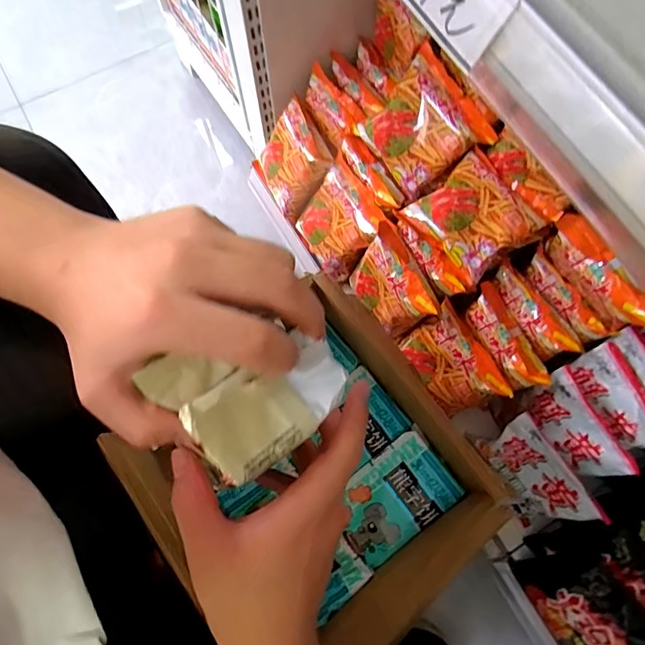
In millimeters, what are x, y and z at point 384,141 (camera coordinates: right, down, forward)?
(80, -234, 583)

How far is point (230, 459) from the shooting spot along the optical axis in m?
0.206

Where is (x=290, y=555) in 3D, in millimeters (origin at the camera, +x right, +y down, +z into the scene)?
(-17, 124, 240)

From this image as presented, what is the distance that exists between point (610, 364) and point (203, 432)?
52.2 cm

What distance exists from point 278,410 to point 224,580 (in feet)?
0.333

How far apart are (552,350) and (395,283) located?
20.5 centimetres

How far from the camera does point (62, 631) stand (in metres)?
0.293

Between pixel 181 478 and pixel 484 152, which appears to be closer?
pixel 181 478

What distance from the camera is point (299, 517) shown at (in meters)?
0.241

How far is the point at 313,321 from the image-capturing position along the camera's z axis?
0.231m

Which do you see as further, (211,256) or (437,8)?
(437,8)

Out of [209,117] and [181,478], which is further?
[209,117]

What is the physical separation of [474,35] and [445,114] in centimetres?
34.7

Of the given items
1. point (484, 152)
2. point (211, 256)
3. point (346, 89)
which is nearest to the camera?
point (211, 256)

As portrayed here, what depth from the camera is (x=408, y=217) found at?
564 millimetres

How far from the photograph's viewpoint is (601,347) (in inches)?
21.44

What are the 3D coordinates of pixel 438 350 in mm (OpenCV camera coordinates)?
(146, 35, 565)

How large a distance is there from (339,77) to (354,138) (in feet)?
0.396

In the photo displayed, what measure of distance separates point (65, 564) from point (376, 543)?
27.8 centimetres

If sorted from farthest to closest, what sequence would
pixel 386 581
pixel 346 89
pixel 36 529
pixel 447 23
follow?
pixel 346 89 > pixel 386 581 > pixel 36 529 > pixel 447 23

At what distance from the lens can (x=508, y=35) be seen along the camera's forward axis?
0.712ft

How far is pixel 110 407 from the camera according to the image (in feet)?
0.707

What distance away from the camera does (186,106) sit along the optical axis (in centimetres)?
95.9
